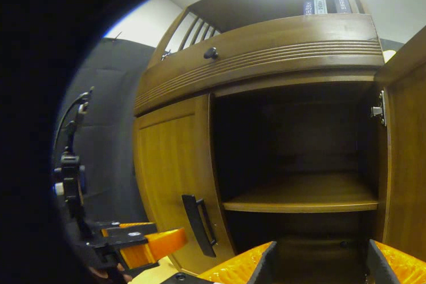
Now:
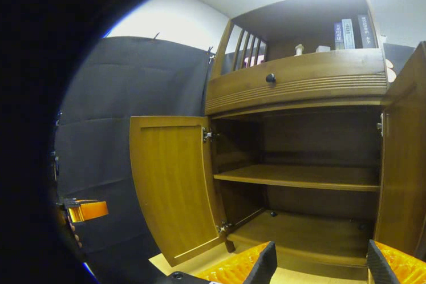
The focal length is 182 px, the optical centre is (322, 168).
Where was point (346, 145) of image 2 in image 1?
[314, 145]
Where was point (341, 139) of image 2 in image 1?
[307, 138]
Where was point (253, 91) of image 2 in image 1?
[188, 75]
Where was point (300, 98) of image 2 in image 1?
[251, 76]
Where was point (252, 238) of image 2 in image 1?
hidden
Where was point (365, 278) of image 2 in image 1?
out of view
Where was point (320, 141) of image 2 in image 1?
[280, 143]
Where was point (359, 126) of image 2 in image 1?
[329, 120]
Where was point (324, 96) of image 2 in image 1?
[287, 70]
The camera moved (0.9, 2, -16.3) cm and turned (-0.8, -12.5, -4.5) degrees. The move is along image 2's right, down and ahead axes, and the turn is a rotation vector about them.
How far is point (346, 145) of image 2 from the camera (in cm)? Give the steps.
Match in image 1: (314, 145)
Lens distortion: small
With the camera's turn undone = (314, 145) rotated by (0.8, 12.5, 4.5) degrees = (356, 143)
Parallax in x = 356 - 346 = 10 px
Pixels from centre = 356 - 322 = 34 px
Depth = (focal length · move right - pixels from centre · move ahead) / parallax = (182 · 0.9 - 34 · (-16.3)) / 10 = (163.8 - (-554.2)) / 10 = 718 / 10 = 71.8 cm
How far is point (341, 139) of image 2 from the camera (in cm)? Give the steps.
Match in image 1: (307, 138)
Lens distortion: small
With the camera's turn undone = (307, 138) rotated by (0.8, 12.5, 4.5) degrees = (349, 136)
Parallax in x = 349 - 341 = 8 px, too small to triangulate
Estimated depth ≈ 73.2 cm
